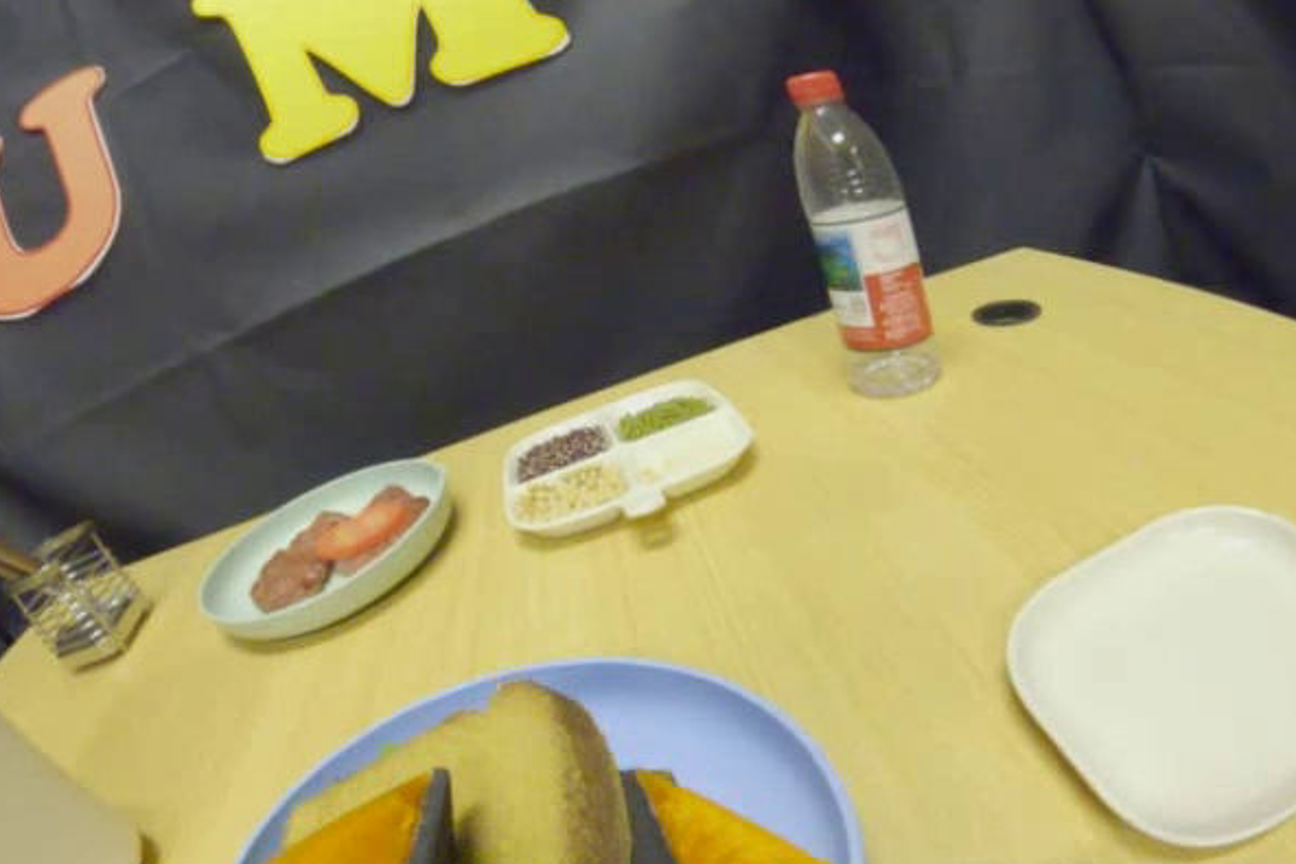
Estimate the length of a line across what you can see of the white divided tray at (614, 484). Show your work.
Actual size: about 17.0 cm
Edges: (503, 502), (743, 417)
Size in pixels = sqrt((743 - 503)^2 + (502 - 417)^2) = 255 px
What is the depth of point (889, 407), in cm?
42.2
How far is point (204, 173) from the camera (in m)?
0.63
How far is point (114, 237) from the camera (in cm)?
63.9
